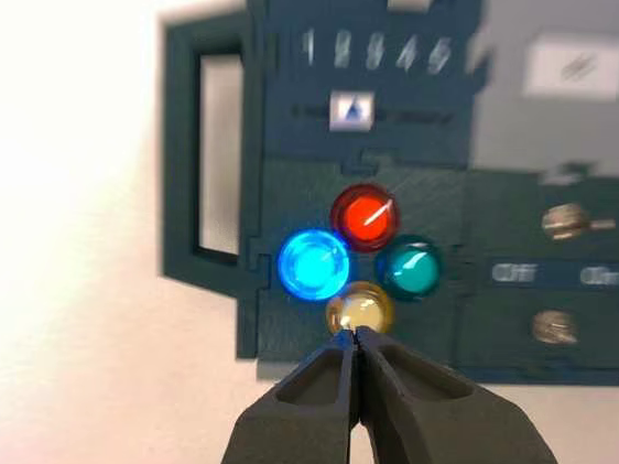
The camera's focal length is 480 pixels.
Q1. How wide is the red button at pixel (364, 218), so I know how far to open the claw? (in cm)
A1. About 3.3 centimetres

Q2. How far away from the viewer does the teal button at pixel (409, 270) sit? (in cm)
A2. About 23.1 centimetres

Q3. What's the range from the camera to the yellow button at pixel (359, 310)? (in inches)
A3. About 9.2 inches

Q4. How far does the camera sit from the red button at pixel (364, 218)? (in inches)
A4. About 9.0 inches

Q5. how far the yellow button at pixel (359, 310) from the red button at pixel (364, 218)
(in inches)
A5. About 1.7 inches

